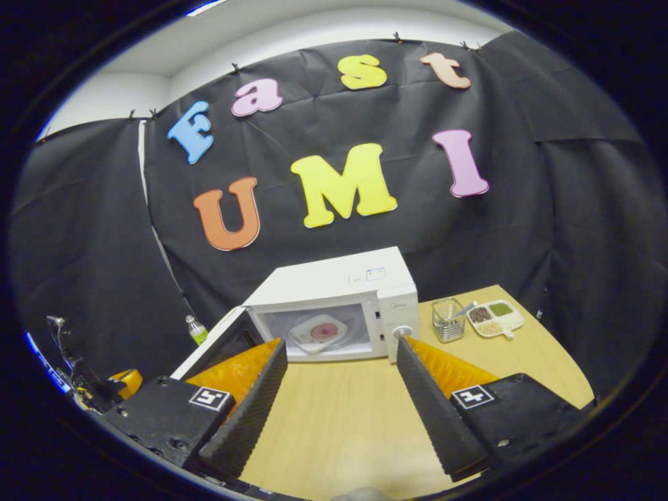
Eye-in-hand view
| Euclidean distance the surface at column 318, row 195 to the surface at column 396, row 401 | 0.765 m. |
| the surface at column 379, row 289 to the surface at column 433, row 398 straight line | 0.381 m. |
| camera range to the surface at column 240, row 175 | 0.771 m. |
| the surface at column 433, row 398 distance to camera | 0.069 m. |
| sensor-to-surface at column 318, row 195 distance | 0.793 m. |
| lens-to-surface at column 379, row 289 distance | 0.446 m. |
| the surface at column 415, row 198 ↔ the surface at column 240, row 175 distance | 0.679 m. |
